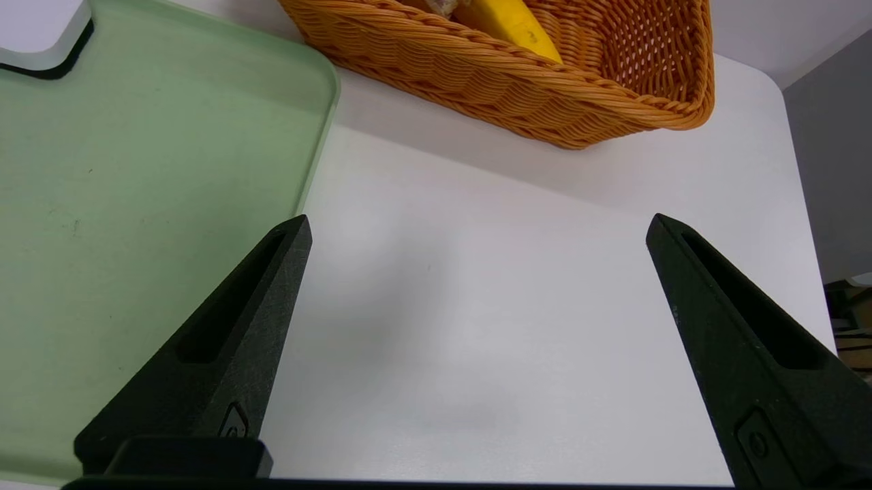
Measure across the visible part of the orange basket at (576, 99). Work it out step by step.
Real size ≈ 22.6 cm
Edge pixels: (364, 74), (713, 74)
Size in the image = 713 - 364 = 349 px
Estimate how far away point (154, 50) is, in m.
0.276
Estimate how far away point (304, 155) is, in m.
0.276
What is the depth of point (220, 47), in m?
0.289
